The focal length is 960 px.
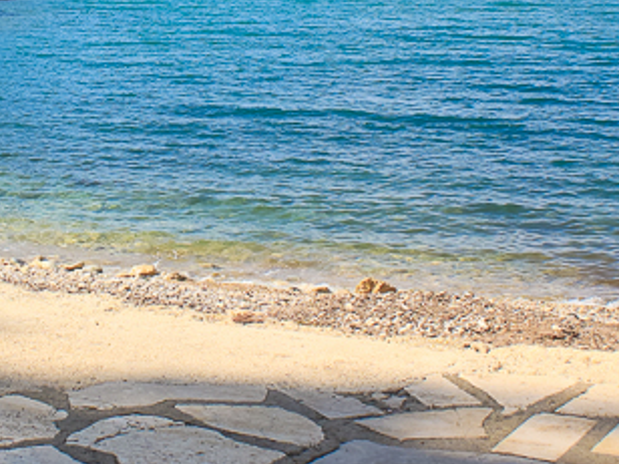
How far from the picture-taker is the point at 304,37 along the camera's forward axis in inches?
1457

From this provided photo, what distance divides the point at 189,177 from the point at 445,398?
852 cm

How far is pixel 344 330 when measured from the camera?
6586 millimetres

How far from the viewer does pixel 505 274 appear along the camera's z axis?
914 cm

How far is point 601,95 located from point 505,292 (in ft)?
48.3

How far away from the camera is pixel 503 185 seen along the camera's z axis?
41.8 feet

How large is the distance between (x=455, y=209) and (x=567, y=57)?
2082 centimetres

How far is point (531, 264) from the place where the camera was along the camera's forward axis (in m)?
9.46

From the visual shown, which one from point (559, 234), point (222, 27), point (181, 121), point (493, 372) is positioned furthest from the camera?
point (222, 27)

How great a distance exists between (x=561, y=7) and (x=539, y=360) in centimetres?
5331

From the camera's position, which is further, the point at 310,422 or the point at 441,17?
the point at 441,17

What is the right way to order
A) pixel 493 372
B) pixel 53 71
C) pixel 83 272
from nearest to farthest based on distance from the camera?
pixel 493 372
pixel 83 272
pixel 53 71

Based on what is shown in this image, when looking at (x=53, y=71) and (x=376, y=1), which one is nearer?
(x=53, y=71)

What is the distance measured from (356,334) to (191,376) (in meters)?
1.96

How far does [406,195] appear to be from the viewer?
11987 millimetres

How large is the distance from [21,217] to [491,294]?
200 inches

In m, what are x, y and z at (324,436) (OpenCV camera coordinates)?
(0.05, 0.82, 4.02)

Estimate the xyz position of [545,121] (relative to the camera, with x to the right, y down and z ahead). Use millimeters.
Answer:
(4327, -2096, 18446)

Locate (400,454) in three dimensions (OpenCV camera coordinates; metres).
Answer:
(0.33, 0.84, 3.84)

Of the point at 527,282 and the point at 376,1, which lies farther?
the point at 376,1

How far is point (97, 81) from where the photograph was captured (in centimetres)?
2337

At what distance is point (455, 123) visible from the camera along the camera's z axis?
17768 mm

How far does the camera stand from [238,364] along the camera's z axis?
5.03 m
